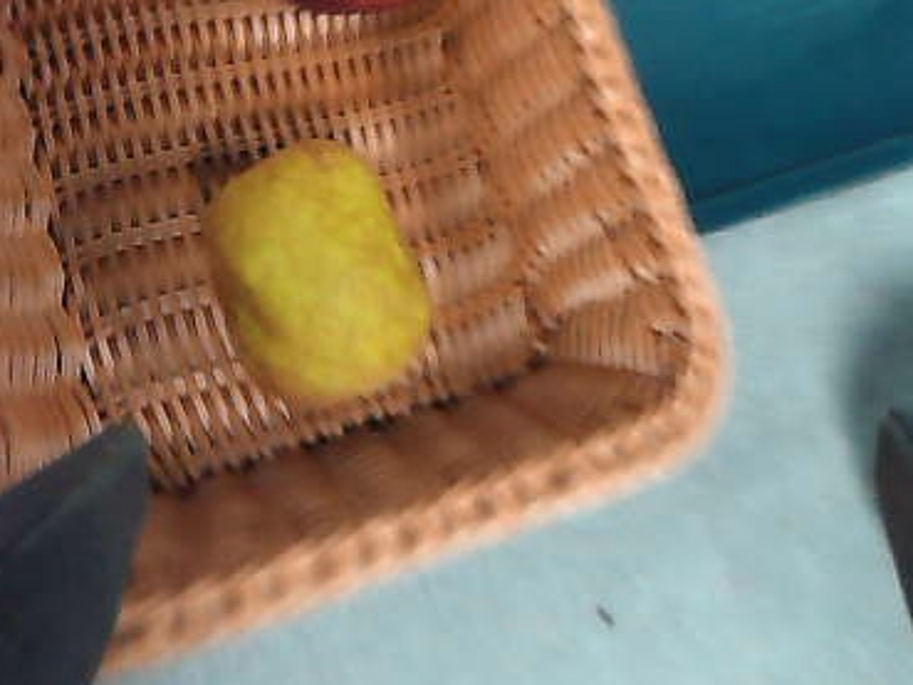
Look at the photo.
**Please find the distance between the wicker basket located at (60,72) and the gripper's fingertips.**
~256 mm.

